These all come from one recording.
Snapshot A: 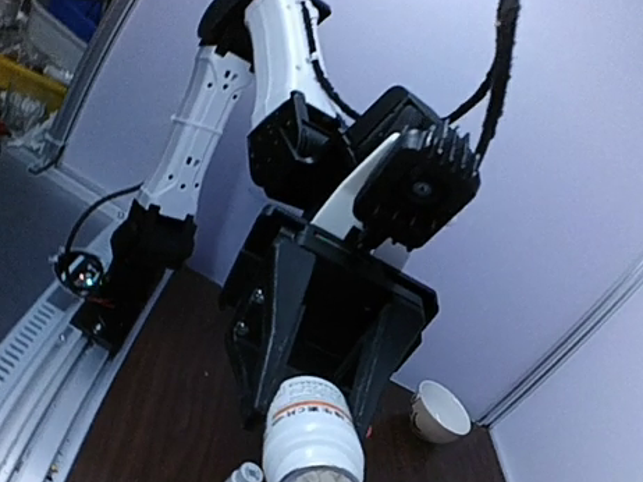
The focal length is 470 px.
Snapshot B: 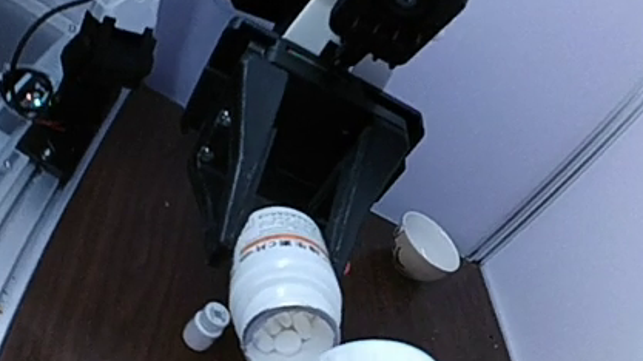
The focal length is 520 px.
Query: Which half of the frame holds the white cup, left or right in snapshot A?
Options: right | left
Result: right
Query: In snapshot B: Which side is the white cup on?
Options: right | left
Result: right
